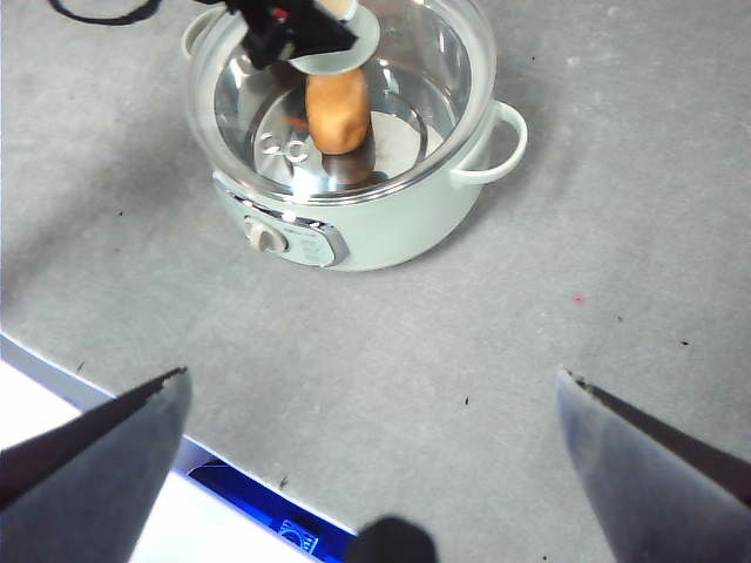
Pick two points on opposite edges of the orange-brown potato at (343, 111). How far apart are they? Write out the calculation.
Actual size ≈ 5.3 cm
Edge pixels: (306, 117), (369, 107)
Size in the image = √((369 - 306)² + (117 - 107)²) = 64 px
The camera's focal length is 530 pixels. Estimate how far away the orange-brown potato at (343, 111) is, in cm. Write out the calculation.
Distance = focal length × actual size / size in the image = 530 × 5.3 / 64 = 43.9 cm
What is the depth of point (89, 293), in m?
0.51
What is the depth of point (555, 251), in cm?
48.4
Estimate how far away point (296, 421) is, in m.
0.45
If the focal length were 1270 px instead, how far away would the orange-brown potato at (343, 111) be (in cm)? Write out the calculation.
Distance = focal length × actual size / size in the image = 1270 × 5.3 / 64 = 105.2 cm
